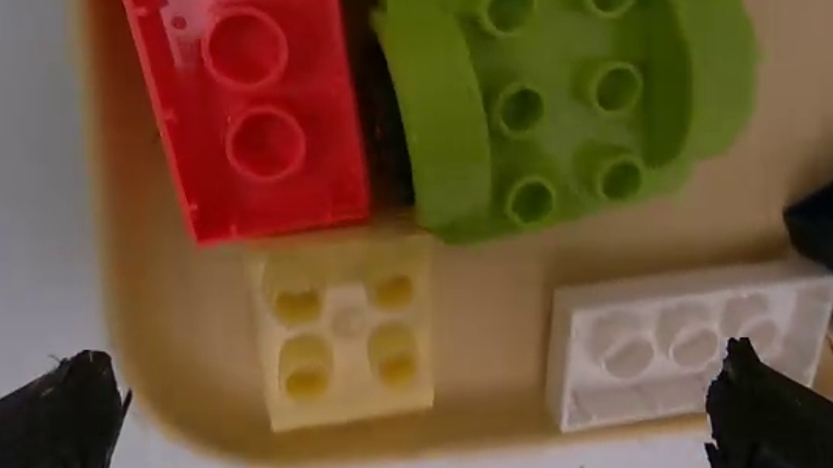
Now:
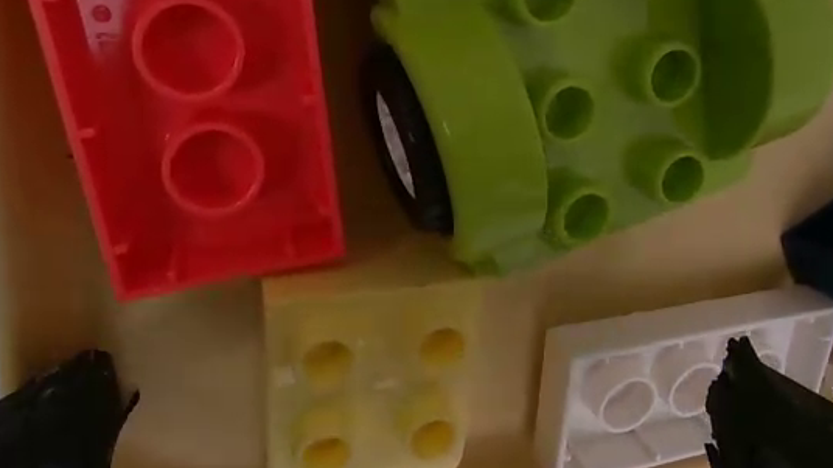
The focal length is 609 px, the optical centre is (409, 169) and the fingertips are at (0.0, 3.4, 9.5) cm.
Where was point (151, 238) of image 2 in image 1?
[217, 199]
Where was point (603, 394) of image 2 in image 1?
[605, 347]
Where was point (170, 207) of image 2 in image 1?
[232, 174]
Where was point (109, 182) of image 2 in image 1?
[187, 154]
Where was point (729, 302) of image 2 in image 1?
[729, 270]
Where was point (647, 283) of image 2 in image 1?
[649, 252]
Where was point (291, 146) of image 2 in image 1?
[326, 125]
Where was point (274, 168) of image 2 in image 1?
[313, 143]
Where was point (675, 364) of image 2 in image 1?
[674, 324]
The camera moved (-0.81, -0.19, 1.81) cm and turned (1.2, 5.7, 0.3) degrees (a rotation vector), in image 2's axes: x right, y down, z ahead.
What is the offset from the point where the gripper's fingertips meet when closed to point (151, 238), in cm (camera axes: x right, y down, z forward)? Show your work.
In image 1: (217, 199)
Lens distortion: small
Corrected for the turn = (217, 199) rotated by (-1.2, -5.7, -0.3) degrees = (148, 214)
Shift in y = 214 - 238 = -24 px
Pixels from centre = 214 - 169 = 45 px
Depth = (focal length * move down - pixels from centre * move ahead) / shift = (609 * (-0.19) - 45 * 1.81) / (-24) = (-115.71 - 81.45) / (-24) = -197.16 / (-24) = 8.2 cm
Right of the camera = (x - centre x) * depth / focal length = (151 - 409) * 8.2 / 609 = -3.5 cm
Down from the camera = (y - centre y) * depth / focal length = (238 - 169) * 8.2 / 609 = 0.9 cm
Offset = (right, down, depth) - fingertips = (-3.5, 0.9, 8.2) - (0.0, 3.4, 9.5) = (-3.5, -2.5, -1.3) cm
Between the fingers? no
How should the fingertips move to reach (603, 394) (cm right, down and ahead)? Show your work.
In image 1: (605, 347)
Lens distortion: small
Corrected for the turn = (605, 347) rotated by (-1.2, -5.7, -0.3) degrees = (542, 355)
Shift in x = 542 - 603 = -61 px
Pixels from centre = 542 - 409 = 133 px
Depth = (focal length * move right - pixels from centre * move ahead) / shift = (609 * (-0.81) - 133 * 1.81) / (-61) = (-493.29 - 240.73) / (-61) = -734.02 / (-61) = 12.0 cm
Right of the camera = (x - centre x) * depth / focal length = (603 - 409) * 12.0 / 609 = 3.8 cm
Down from the camera = (y - centre y) * depth / focal length = (394 - 169) * 12.0 / 609 = 4.4 cm
Offset = (right, down, depth) - fingertips = (3.8, 4.4, 12.0) - (0.0, 3.4, 9.5) = (3.8, 1.0, 2.5) cm
Between the fingers? no
